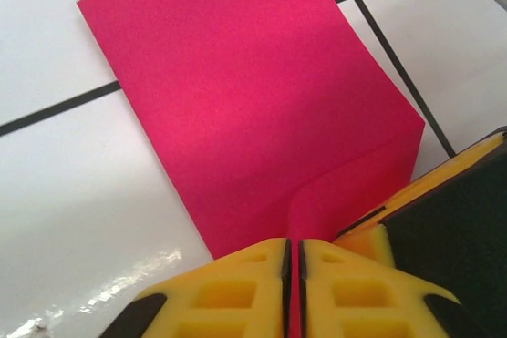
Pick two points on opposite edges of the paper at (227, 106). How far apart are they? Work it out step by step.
Real size: about 9.7 cm
Opposite edges: (154, 147), (356, 37)
Size in the image = sqrt((356 - 154)^2 + (147 - 37)^2) = 230 px
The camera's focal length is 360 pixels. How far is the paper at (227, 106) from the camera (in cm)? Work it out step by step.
Depth = focal length * real size / size in the image = 360 * 9.7 / 230 = 15.2 cm
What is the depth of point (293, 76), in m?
0.149
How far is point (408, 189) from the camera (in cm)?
11.6
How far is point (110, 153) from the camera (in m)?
0.129
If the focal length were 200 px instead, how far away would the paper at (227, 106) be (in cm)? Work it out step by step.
Depth = focal length * real size / size in the image = 200 * 9.7 / 230 = 8.4 cm
